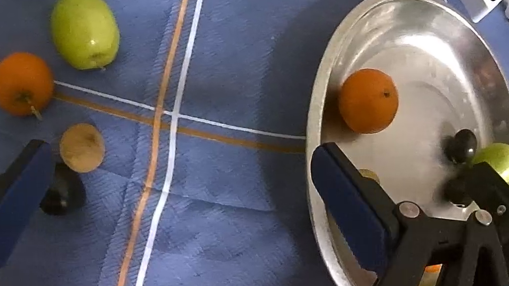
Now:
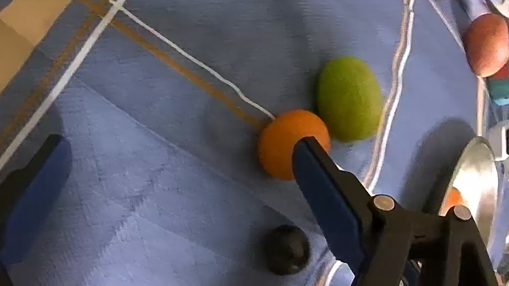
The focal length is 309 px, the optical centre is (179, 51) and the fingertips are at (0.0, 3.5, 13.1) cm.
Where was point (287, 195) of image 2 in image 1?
[40, 129]
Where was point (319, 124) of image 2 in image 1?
[33, 59]
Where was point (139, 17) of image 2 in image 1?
out of view
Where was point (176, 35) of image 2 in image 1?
out of view
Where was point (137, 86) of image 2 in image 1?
out of view
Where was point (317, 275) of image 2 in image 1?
[125, 214]
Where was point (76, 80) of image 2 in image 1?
out of view
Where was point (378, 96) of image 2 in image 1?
[83, 10]
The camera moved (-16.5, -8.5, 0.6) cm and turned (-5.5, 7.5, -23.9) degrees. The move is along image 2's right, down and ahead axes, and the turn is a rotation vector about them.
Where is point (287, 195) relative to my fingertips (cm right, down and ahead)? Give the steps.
Match in image 1: (40, 129)
Lens distortion: too large to triangulate
Estimated depth ≈ 14.7 cm
Right of the camera ≈ 5.8 cm
Down from the camera ≈ 7.8 cm
Offset = (right, down, depth) - fingertips = (5.8, 7.8, 14.7) - (0.0, 3.5, 13.1) = (5.8, 4.3, 1.6) cm
Between the fingers? no
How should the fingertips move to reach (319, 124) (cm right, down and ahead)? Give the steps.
Match in image 1: (33, 59)
Lens distortion: too large to triangulate
Estimated depth ≈ 13.2 cm
Right of the camera ≈ 6.6 cm
Down from the camera ≈ 3.5 cm
Offset = (right, down, depth) - fingertips = (6.6, 3.5, 13.2) - (0.0, 3.5, 13.1) = (6.6, 0.0, 0.1) cm
Between the fingers? no
